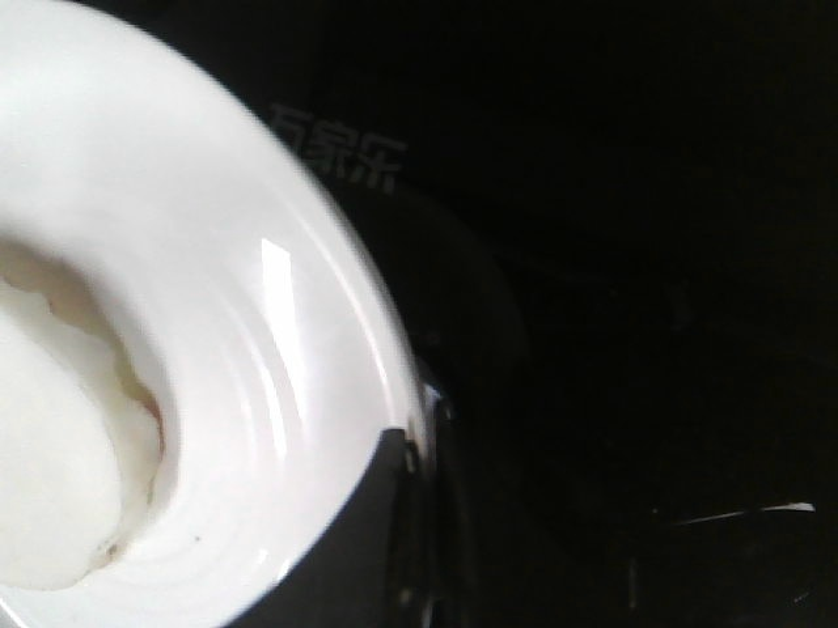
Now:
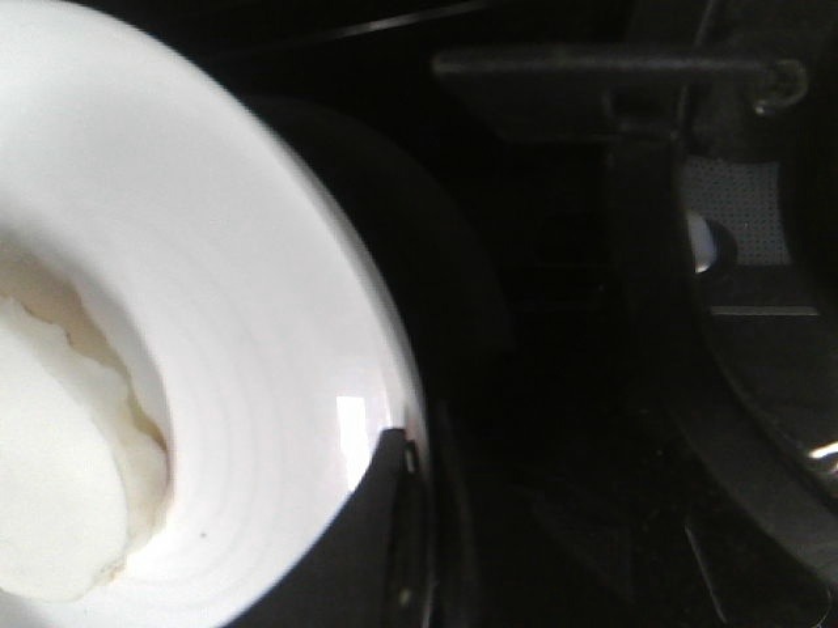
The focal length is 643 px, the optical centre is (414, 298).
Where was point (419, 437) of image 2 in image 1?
moved
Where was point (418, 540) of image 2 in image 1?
on the gripper
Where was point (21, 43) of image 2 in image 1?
out of view
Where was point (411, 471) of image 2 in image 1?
on the gripper
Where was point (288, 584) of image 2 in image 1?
on the gripper
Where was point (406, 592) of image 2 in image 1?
on the gripper
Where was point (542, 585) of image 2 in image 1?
on the gripper
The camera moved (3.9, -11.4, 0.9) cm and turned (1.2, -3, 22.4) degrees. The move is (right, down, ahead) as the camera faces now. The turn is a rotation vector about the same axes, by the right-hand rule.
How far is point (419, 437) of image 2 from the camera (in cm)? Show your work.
Same point in image 1: it moved, so can't triangulate
Estimated depth: about 10.6 cm
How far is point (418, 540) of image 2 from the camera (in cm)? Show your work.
Same point in image 1: it moves with the camera, so can't triangulate
Estimated depth: about 8.7 cm
